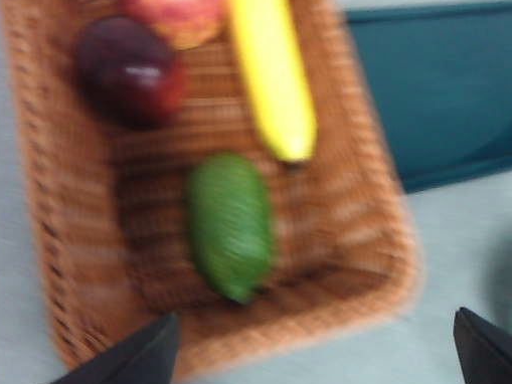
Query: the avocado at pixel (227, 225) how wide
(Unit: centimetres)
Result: 5cm or so.
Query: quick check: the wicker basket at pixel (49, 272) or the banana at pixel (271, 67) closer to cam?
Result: It's the wicker basket.
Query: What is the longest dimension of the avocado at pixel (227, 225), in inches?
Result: It comes to about 3in.
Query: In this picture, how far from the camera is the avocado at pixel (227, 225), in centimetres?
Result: It's roughly 25cm from the lens.
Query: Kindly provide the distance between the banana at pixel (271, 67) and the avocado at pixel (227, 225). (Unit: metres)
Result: 0.11m
